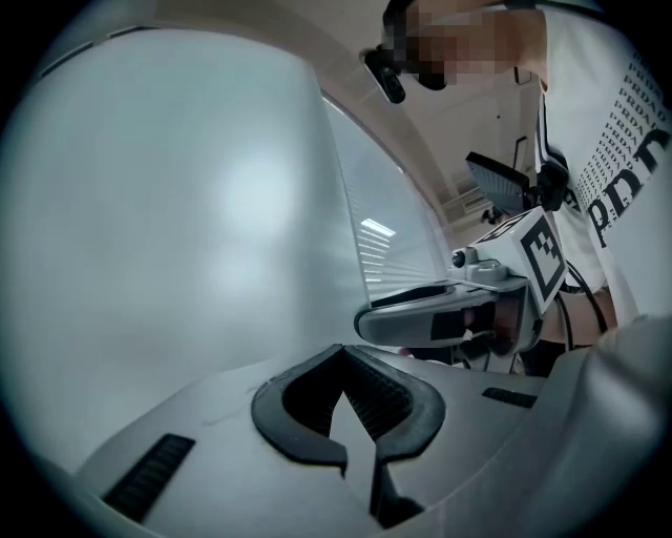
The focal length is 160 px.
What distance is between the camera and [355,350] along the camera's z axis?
0.093 m

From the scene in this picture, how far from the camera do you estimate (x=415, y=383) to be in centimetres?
4.9

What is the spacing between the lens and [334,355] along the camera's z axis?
0.090 metres

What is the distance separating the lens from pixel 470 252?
13.2 cm

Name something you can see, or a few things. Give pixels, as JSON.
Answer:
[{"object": "frosted glass door", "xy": [159, 209]}]

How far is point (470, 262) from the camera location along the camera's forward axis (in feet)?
0.425

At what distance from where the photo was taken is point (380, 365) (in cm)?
7.1

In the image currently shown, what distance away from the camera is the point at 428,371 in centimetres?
5.6
